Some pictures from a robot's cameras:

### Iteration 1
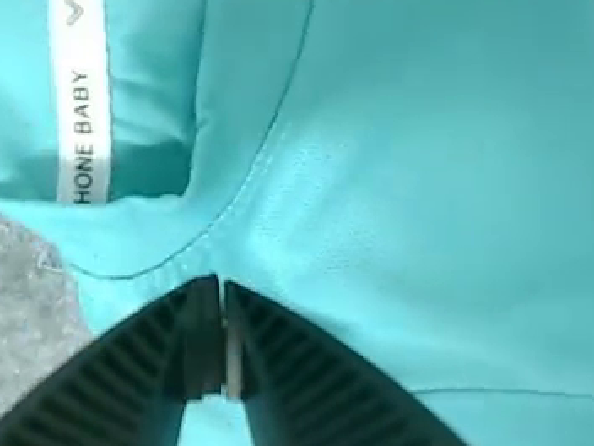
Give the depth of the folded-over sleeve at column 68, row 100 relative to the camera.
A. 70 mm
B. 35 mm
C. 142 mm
C.

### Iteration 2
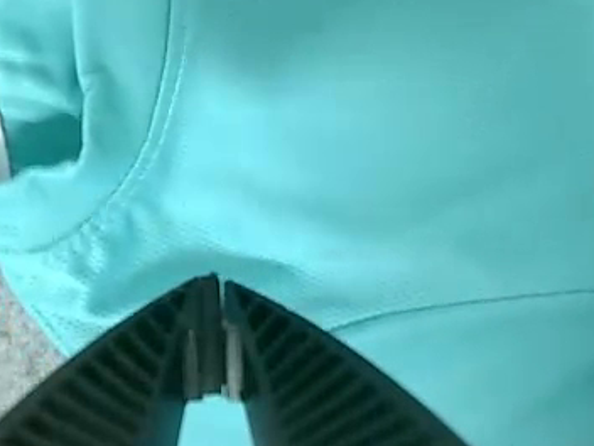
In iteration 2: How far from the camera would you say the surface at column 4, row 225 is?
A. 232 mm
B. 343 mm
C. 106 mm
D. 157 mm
D.
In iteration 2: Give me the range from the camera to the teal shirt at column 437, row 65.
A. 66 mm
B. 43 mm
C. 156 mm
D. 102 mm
C.
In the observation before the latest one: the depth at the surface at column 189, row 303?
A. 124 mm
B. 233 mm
A.
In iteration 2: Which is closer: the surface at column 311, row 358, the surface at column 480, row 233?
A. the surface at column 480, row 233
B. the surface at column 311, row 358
B.
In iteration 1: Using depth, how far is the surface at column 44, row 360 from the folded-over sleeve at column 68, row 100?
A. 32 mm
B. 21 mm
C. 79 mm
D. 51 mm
C.
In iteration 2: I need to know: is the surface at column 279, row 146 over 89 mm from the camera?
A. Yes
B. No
A.
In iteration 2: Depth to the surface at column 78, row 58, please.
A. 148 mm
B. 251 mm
A.
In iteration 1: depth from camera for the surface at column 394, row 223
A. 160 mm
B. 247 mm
A.
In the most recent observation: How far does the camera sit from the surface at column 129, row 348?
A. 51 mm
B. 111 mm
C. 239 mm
B.
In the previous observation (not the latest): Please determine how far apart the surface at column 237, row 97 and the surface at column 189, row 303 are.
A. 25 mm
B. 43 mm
B.
